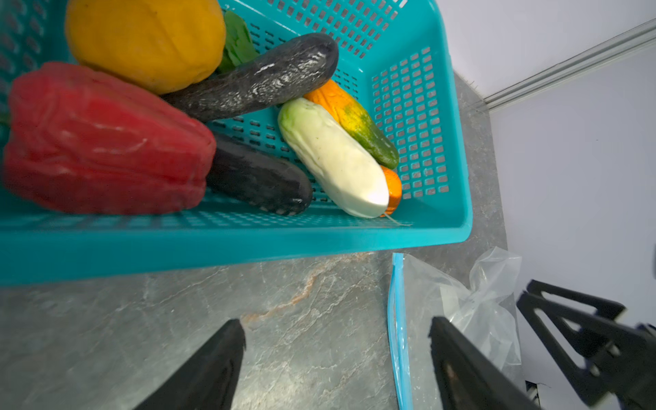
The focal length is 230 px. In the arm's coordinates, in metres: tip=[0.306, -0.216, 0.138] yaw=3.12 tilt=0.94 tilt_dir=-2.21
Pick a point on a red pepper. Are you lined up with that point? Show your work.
Red pepper: pixel (106, 151)
Going straight down, the gripper lands at: (236, 301)
Error right in the picture ≈ -0.083 m
Error up in the picture ≈ 0.069 m
Picture right, in the arm's axes = (cos(yaw), sin(yaw)) = (cos(3.12), sin(3.12)) = (-1.000, 0.022)
Picture up, in the arm's axes = (-sin(yaw), cos(yaw)) = (-0.022, -1.000)
Move = error right × picture right + error up × picture up = -0.083 × (-1.000, 0.022) + 0.069 × (-0.022, -1.000) = (0.081, -0.071) m
New position = tip + move = (0.306, -0.216) + (0.081, -0.071) = (0.387, -0.287) m
Distance to move = √(0.081² + (-0.071)²) = 0.108 m
Lined up (within 0.02 m)? 0.108 ≥ 0.02, so no
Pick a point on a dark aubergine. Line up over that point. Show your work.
Dark aubergine: pixel (297, 67)
Going straight down, the gripper lands at: (236, 301)
Error right in the picture ≈ 0.010 m
Error up in the picture ≈ 0.171 m
Picture right, in the arm's axes = (cos(yaw), sin(yaw)) = (cos(3.12), sin(3.12)) = (-1.000, 0.022)
Picture up, in the arm's axes = (-sin(yaw), cos(yaw)) = (-0.022, -1.000)
Move = error right × picture right + error up × picture up = 0.010 × (-1.000, 0.022) + 0.171 × (-0.022, -1.000) = (-0.014, -0.171) m
New position = tip + move = (0.306, -0.216) + (-0.014, -0.171) = (0.292, -0.387) m
Distance to move = √((-0.014)² + (-0.171)²) = 0.172 m
Lined up before the move (within 0.02 m)? 0.172 ≥ 0.02, so no
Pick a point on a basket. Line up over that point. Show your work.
Basket: pixel (395, 71)
Going straight down, the gripper lands at: (236, 301)
Error right in the picture ≈ 0.156 m
Error up in the picture ≈ 0.252 m
Picture right, in the arm's axes = (cos(yaw), sin(yaw)) = (cos(3.12), sin(3.12)) = (-1.000, 0.022)
Picture up, in the arm's axes = (-sin(yaw), cos(yaw)) = (-0.022, -1.000)
Move = error right × picture right + error up × picture up = 0.156 × (-1.000, 0.022) + 0.252 × (-0.022, -1.000) = (-0.162, -0.249) m
New position = tip + move = (0.306, -0.216) + (-0.162, -0.249) = (0.144, -0.465) m
Distance to move = √((-0.162)² + (-0.249)²) = 0.297 m
Lined up before the move (within 0.02 m)? 0.297 ≥ 0.02, so no
